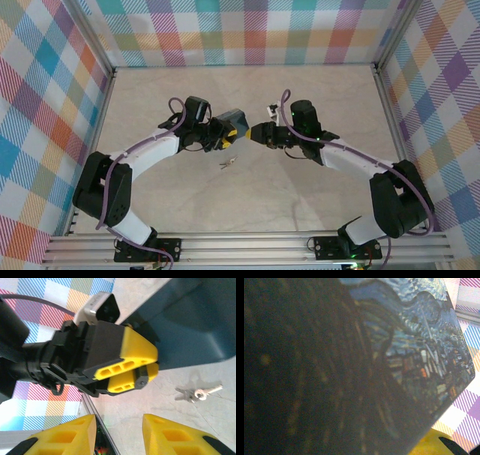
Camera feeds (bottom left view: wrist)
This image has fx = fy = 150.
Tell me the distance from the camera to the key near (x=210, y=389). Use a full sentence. In camera coordinates, the key near (x=210, y=389) has a depth of 21.1 centimeters.
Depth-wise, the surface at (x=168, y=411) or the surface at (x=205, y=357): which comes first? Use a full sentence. Between the surface at (x=168, y=411) and the surface at (x=205, y=357), the one more in the foreground is the surface at (x=205, y=357).
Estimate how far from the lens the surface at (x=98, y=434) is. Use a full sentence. The depth of the surface at (x=98, y=434) is 48.1 centimeters.
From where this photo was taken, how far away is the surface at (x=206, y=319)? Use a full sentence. The surface at (x=206, y=319) lies at roughly 10.2 centimeters from the camera.
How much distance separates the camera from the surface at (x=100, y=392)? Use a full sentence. The distance between the lens and the surface at (x=100, y=392) is 17.5 centimeters.
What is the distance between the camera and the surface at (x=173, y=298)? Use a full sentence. Measured from the camera, the surface at (x=173, y=298) is 10.5 centimeters away.
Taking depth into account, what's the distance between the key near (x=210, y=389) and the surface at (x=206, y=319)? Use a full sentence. The Euclidean distance from the key near (x=210, y=389) to the surface at (x=206, y=319) measures 14.8 centimeters.
